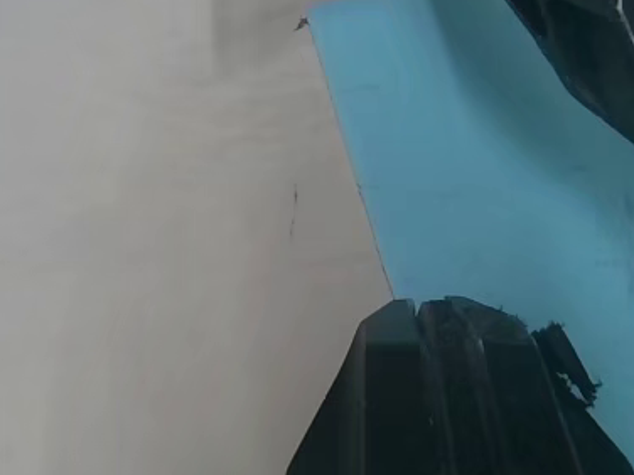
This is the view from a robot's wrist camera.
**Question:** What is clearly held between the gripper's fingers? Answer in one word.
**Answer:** Nothing

**Question:** I want to know how far point (107, 332) is from the spot at (515, 213).
**Answer:** 7.0cm

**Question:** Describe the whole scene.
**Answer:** The camera looks down on a pale, off-white surface with a few dark marks, next to a flat light blue area with a straight edge. Black gripper parts come in from the bottom and the top right, and the lower one has a ragged, frayed bit on its right side.

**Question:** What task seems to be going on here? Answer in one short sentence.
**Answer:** It's unclear, but the gripper may be about to work with the flat blue material.

